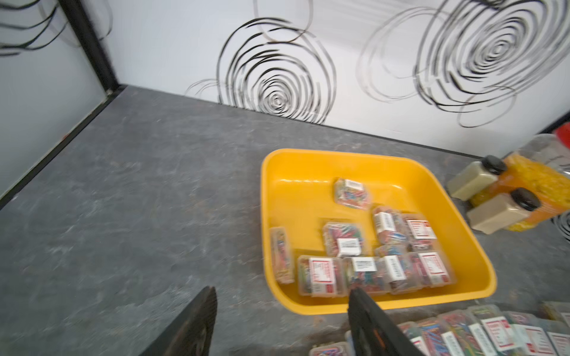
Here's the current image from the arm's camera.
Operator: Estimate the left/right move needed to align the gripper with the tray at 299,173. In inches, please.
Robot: 1.3 right
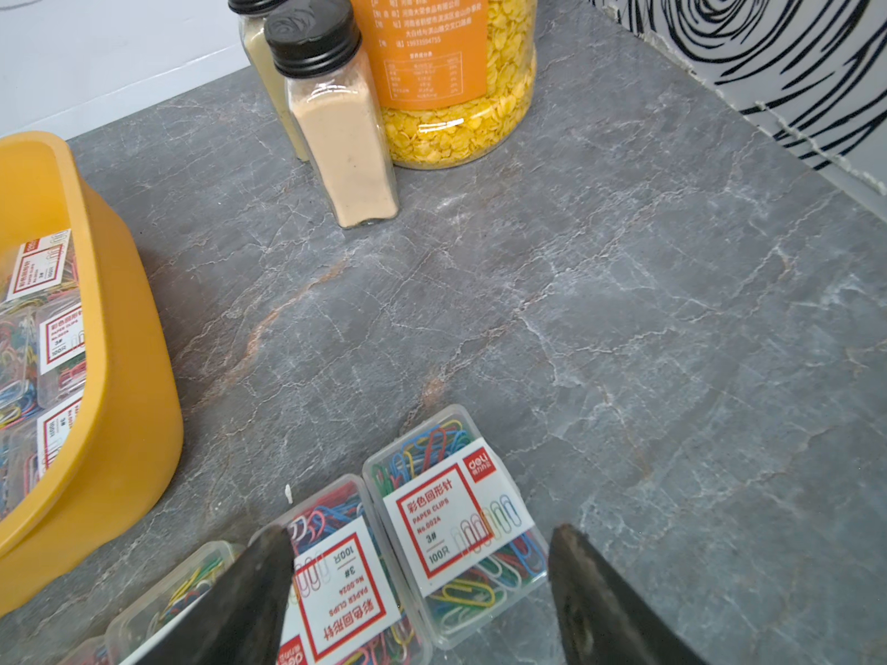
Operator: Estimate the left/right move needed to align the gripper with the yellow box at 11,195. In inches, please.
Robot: 10.5 left
